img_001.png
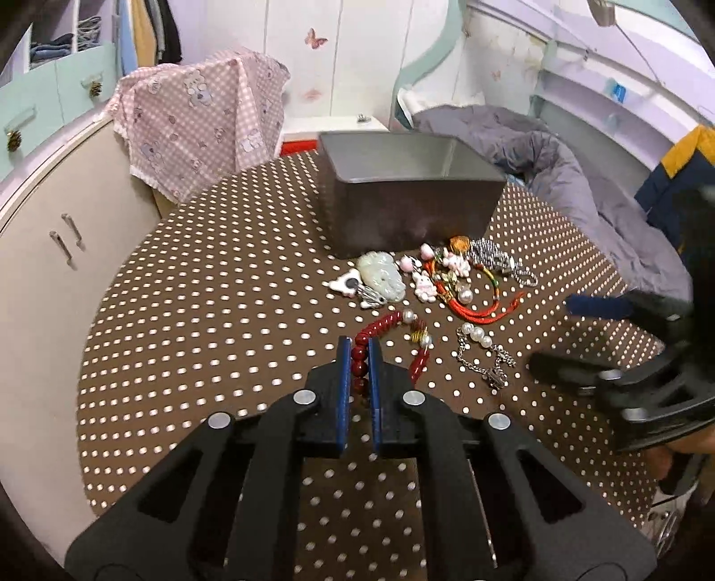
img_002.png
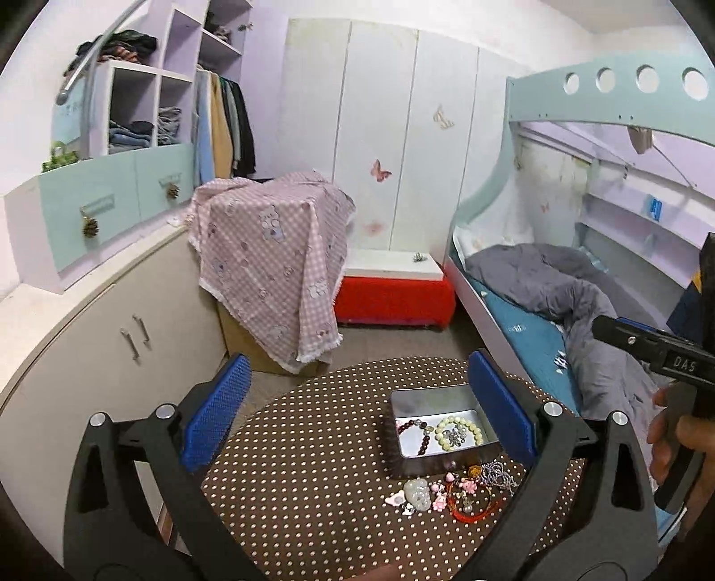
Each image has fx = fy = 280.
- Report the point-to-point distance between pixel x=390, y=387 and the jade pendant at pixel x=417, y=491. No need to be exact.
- 0.17 m
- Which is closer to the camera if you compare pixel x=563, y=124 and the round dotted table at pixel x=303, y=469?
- the round dotted table at pixel x=303, y=469
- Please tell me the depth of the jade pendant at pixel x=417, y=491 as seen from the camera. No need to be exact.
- 0.24 m
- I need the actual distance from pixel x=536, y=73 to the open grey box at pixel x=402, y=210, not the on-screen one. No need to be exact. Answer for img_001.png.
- 2.30 m
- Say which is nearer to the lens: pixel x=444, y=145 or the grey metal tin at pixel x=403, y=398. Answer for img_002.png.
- the grey metal tin at pixel x=403, y=398
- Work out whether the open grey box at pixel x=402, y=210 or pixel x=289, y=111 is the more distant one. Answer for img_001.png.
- pixel x=289, y=111
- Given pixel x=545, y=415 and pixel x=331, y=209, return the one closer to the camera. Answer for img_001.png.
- pixel x=545, y=415
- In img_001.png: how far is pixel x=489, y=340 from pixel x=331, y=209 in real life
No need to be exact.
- 0.14 m
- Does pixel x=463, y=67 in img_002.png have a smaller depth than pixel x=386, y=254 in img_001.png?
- nope
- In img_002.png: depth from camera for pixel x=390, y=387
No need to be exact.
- 0.39 m
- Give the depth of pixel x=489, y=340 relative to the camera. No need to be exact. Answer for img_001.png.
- 0.17 m
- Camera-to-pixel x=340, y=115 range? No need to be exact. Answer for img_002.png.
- 1.39 m
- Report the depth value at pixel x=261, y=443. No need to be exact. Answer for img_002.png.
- 0.28 m
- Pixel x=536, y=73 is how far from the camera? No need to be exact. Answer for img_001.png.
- 1.34 m
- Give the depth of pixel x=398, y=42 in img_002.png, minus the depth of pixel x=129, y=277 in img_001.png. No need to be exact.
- 1.00 m
